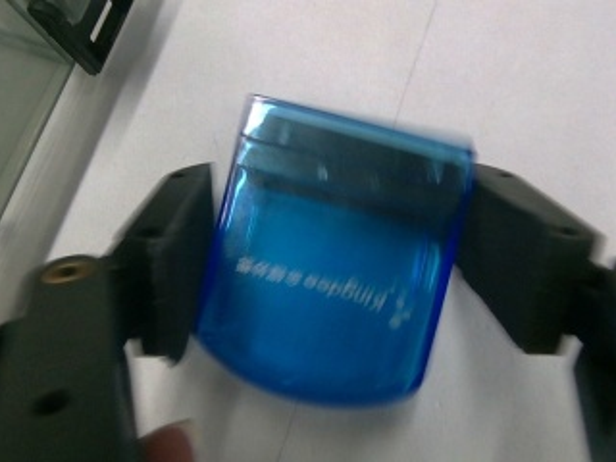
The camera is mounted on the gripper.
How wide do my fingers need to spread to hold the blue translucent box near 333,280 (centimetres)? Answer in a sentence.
The true width of the blue translucent box near 333,280 is 4.8cm.
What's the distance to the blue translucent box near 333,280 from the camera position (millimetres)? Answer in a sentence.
Seen from the camera, the blue translucent box near 333,280 lies at a depth of 85mm.
